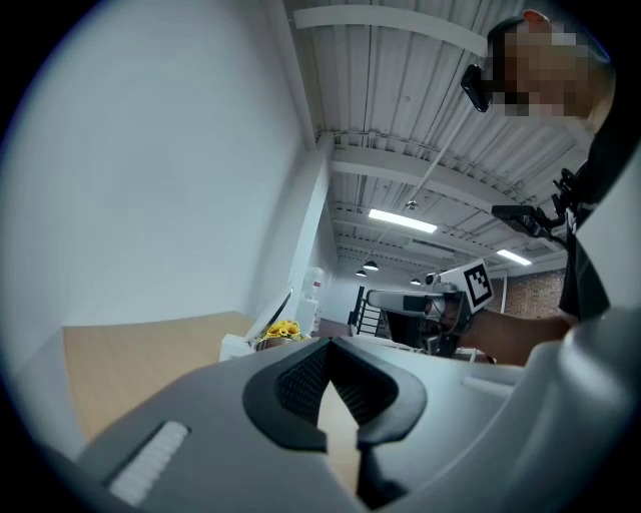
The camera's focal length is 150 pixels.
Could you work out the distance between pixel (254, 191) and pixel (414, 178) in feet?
6.2
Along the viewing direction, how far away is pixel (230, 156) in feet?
2.3
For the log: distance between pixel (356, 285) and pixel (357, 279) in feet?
0.6
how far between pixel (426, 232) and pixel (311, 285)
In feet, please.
10.2
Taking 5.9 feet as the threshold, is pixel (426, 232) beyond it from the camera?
yes
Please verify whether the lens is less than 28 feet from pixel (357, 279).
yes
